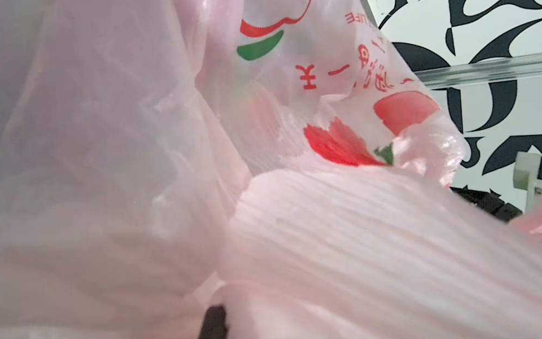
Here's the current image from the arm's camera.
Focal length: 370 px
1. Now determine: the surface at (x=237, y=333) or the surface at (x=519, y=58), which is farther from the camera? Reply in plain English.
The surface at (x=519, y=58) is farther.
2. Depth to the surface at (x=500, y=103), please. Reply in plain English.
I'd say 37 in.
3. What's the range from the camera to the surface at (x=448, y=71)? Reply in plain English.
39 in or so.
